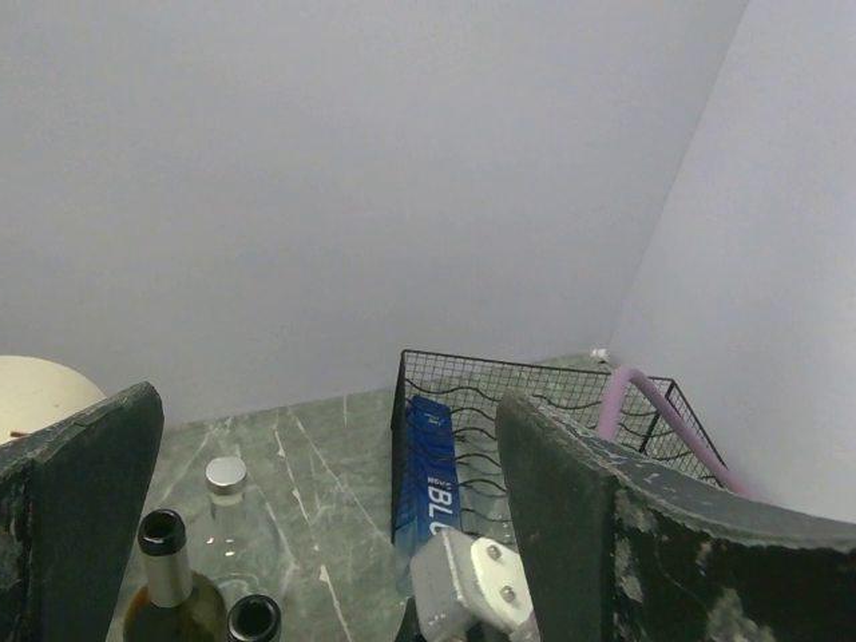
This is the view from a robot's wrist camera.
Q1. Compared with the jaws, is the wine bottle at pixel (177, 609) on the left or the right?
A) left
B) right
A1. A

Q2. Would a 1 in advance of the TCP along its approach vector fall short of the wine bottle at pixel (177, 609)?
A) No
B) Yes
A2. A

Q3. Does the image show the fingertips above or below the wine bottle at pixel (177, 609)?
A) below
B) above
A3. B

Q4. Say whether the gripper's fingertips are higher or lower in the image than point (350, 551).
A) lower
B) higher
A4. B

